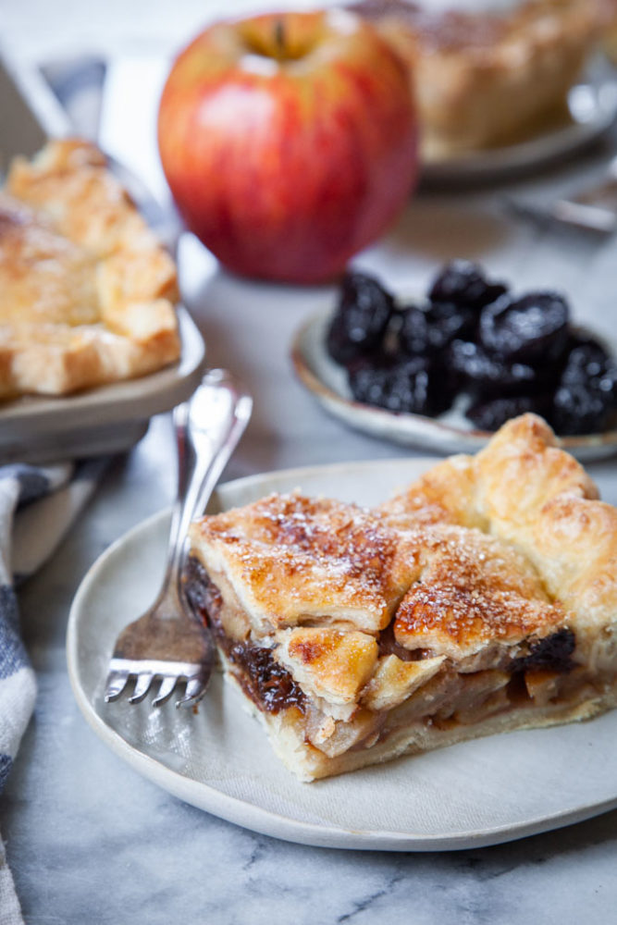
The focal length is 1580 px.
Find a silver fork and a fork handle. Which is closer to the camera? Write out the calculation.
Silver fork: pixel (171, 613), depth ≈ 36.6 cm
Fork handle: pixel (202, 456), depth ≈ 41.4 cm
Comparison: 36.6 < 41.4
Answer: silver fork
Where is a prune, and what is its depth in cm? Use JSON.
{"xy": [493, 372], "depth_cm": 45.0}
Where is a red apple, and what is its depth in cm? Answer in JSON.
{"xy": [288, 141], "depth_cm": 51.2}
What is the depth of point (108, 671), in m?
0.35
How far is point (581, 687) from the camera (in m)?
0.35
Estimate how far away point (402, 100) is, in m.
0.53
